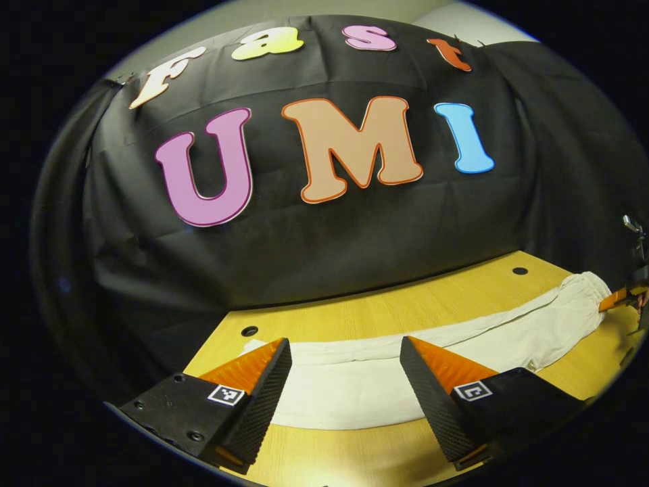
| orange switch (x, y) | No orange switch visible. |
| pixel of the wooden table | 399,307 |
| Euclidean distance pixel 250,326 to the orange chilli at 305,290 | Not in frame. |
